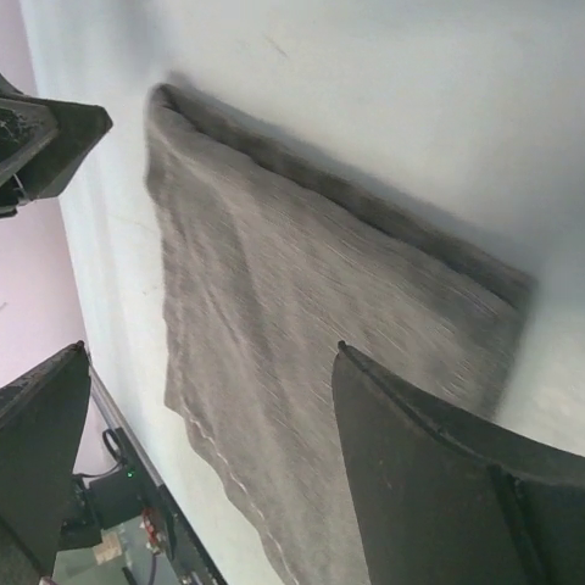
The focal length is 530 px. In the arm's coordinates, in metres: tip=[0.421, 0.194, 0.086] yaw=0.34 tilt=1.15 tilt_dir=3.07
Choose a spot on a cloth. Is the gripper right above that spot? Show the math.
Cloth: pixel (306, 267)
Going straight down, the gripper lands at: (403, 296)
Error right in the image ≈ -0.052 m
Error up in the image ≈ -0.012 m (as if seen from straight overhead; perspective puts the point's pixel above the landing spot)
Image right, in the arm's axes = (cos(yaw), sin(yaw)) = (cos(0.34), sin(0.34)) = (0.943, 0.333)
Image up, in the arm's axes = (-sin(yaw), cos(yaw)) = (-0.333, 0.943)
Move = error right · image right + error up · image up = -0.052 · (0.943, 0.333) + (-0.012) · (-0.333, 0.943) = (-0.045, -0.029) m
New position = tip + move = (0.421, 0.194) + (-0.045, -0.029) = (0.376, 0.165) m
Length of the move = √((-0.045)² + (-0.029)²) = 0.054 m
Lined up (within 0.02 m)? 0.054 ≥ 0.02, so no
